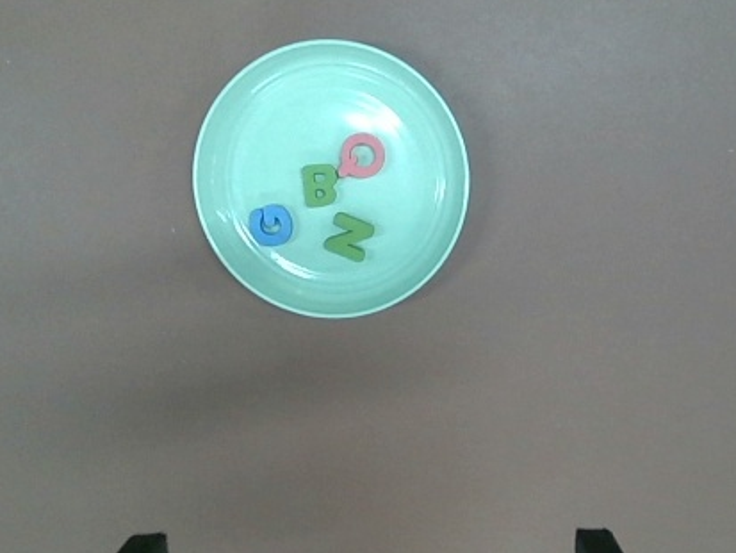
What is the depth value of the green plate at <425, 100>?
About 48.9cm.
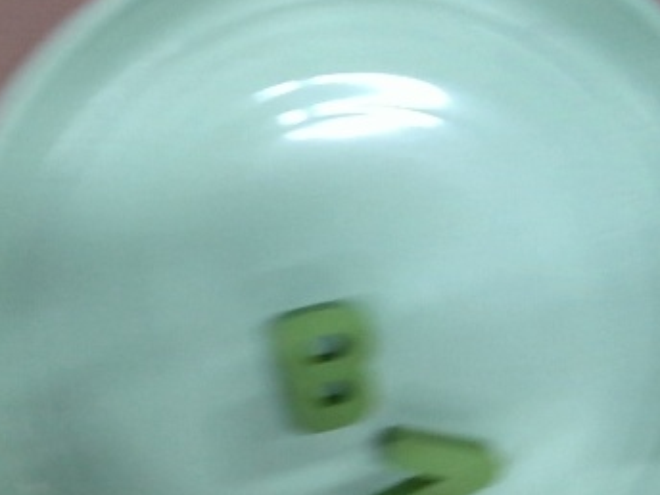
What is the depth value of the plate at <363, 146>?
About 17.8cm.
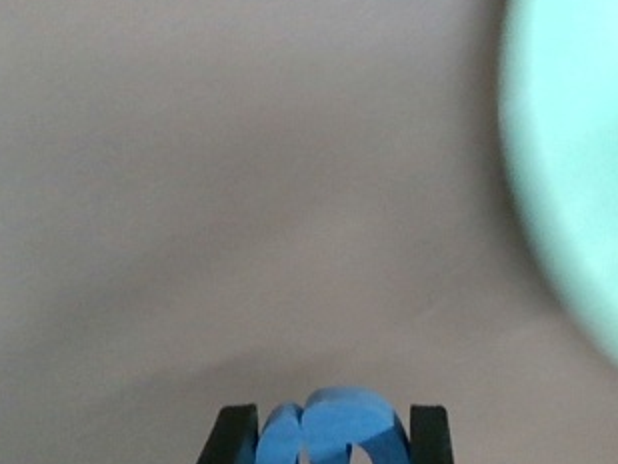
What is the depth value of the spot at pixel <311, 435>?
About 14.3cm.
